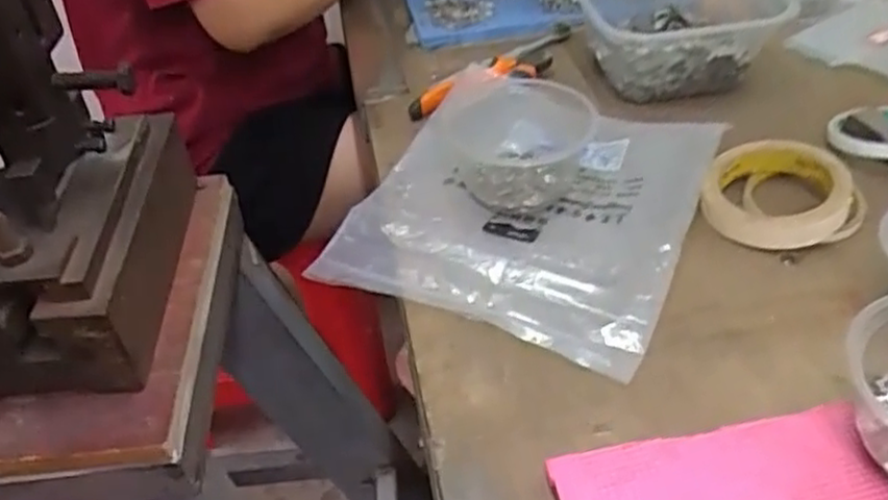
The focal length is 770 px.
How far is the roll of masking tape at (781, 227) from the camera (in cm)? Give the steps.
Endpoints: (700, 196), (854, 197)
Physical size ≈ 11.2 cm
Apparent size = sqrt((854 - 700)^2 + (197 - 196)^2) = 154 px
Distance from the camera = focal length * physical size / apparent size = 770 * 11.2 / 154 = 56.0 cm
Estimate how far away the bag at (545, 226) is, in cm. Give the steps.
Endpoints: (345, 217), (658, 322)
Physical size ≈ 25.0 cm
Apparent size = sqrt((658 - 345)^2 + (322 - 217)^2) = 330 px
Distance from the camera = focal length * physical size / apparent size = 770 * 25.0 / 330 = 58.3 cm
